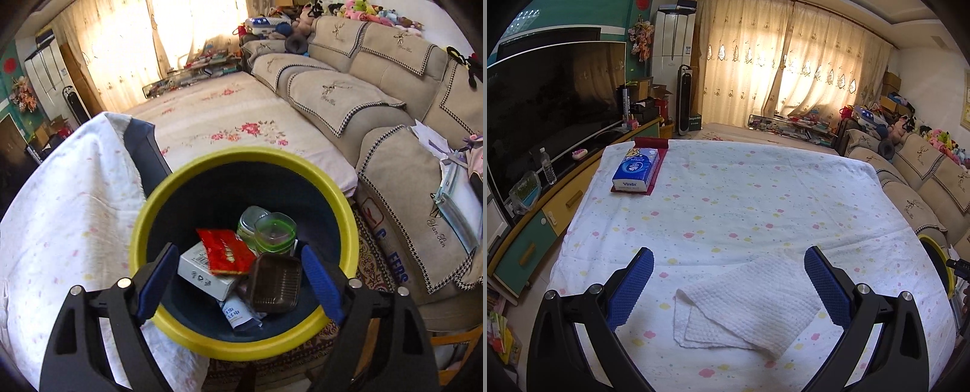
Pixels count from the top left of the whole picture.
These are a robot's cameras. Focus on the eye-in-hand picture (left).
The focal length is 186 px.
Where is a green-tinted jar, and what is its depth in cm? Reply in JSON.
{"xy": [273, 233], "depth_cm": 22.8}
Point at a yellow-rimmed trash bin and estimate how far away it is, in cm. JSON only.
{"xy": [156, 196], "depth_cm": 20.6}
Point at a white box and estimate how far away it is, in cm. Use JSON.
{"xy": [202, 272], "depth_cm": 20.4}
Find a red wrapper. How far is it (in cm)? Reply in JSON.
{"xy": [227, 252], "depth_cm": 22.5}
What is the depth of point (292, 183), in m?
0.22
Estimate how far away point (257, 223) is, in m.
0.24
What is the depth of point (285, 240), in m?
0.22
